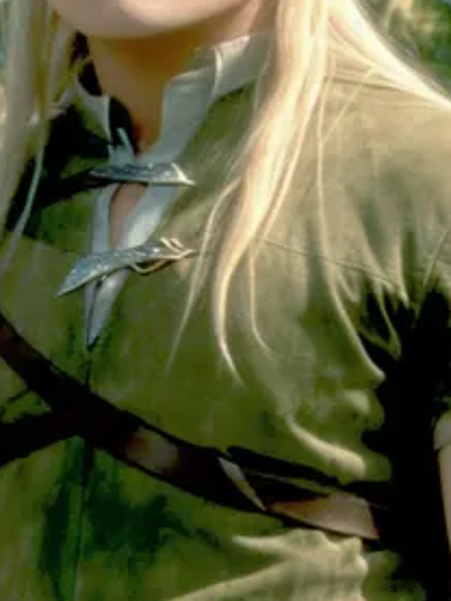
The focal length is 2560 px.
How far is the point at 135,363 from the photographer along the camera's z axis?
214 centimetres

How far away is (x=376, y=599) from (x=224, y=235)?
0.33 m

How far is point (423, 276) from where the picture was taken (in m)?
2.12

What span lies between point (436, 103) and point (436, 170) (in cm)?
12

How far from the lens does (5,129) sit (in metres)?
2.47

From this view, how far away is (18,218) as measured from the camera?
2.38 metres

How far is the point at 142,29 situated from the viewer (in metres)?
2.24

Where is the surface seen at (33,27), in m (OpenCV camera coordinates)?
(-0.19, -0.27, 2.51)

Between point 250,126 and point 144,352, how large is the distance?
233mm

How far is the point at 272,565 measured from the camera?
2072mm

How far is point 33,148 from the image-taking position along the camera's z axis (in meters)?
2.44

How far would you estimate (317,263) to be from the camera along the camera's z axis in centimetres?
213

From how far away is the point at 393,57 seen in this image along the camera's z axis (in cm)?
237

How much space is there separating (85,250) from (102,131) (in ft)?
0.51

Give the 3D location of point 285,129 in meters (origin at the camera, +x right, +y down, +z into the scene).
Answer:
(0.05, -0.15, 2.21)

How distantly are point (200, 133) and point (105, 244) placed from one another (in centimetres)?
13

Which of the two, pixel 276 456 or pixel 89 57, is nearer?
pixel 276 456

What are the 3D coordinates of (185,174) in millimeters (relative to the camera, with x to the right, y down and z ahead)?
(-36, -111, 2267)

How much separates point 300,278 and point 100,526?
263 mm
